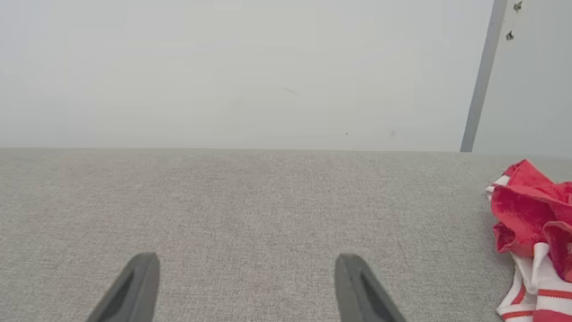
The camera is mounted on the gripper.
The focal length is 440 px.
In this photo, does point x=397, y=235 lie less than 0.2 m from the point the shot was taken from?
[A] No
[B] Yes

[A] No

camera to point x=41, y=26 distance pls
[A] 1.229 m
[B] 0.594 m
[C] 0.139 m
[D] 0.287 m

[B] 0.594 m

